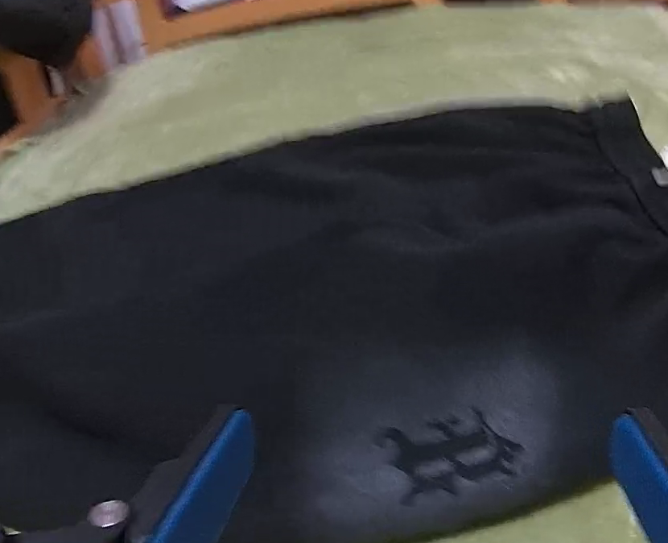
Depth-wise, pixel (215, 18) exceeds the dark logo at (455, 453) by 787 mm.
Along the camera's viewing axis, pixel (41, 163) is 780 mm out.
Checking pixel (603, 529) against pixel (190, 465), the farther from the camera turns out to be pixel (603, 529).
